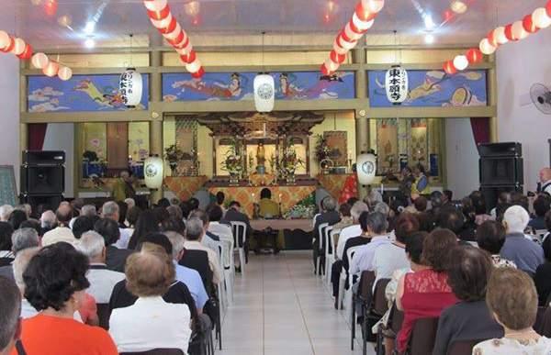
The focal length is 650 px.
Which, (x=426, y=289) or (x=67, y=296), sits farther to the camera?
(x=426, y=289)

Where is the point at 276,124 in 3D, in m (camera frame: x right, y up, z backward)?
(0.03, 1.17, -14.34)

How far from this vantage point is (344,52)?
9.55 m

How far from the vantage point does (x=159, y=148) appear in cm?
1194

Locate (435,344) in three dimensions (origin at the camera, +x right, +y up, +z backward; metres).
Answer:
(0.67, -0.70, -2.75)

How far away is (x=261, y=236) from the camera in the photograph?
1119cm

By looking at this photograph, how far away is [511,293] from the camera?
6.93 feet

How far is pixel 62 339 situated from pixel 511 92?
34.5 ft

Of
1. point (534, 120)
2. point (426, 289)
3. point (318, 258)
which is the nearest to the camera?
point (426, 289)

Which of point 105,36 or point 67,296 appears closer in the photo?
point 67,296

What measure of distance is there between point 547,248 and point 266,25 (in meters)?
8.44

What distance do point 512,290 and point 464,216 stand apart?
4.00m

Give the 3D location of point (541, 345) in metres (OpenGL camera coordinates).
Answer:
(0.85, -0.54, -2.10)

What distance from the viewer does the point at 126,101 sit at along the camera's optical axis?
10133 mm

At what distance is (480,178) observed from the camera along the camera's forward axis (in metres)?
10.9

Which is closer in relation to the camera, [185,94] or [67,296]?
[67,296]

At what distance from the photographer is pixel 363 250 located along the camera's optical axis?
5090 millimetres

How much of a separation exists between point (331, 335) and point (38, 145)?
8452mm

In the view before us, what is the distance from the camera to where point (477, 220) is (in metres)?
6.62

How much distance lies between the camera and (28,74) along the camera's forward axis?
38.9 feet

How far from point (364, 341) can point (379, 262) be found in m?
0.63

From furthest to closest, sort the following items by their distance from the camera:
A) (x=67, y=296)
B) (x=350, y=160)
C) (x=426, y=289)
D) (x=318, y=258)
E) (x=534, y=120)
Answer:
1. (x=350, y=160)
2. (x=534, y=120)
3. (x=318, y=258)
4. (x=426, y=289)
5. (x=67, y=296)

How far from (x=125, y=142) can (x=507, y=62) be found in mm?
8396
